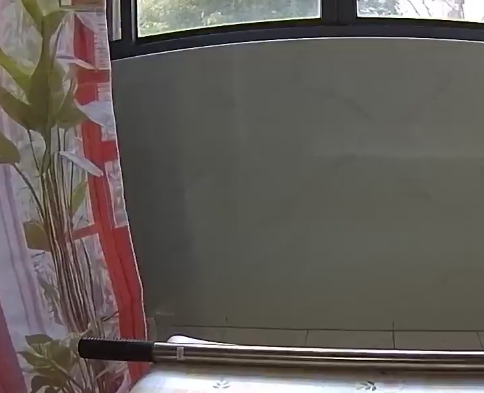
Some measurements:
Query: is the point at (175, 284) further away than 1.1m from cam
True or false?
Result: true
Query: From where this photo was taken, how far away is the point at (307, 137)?
Result: 1.55m
Query: What's the spatial distance between the point at (447, 58) and the point at (410, 319)?
Result: 0.87m
Query: If I'm looking through this camera, how far away is the point at (319, 1)?
Result: 1.59m
Query: Depth reading at the point at (387, 323)?
Result: 1.60m
Query: Can you tell how far the point at (410, 319) is from the camera?
Result: 1.58m
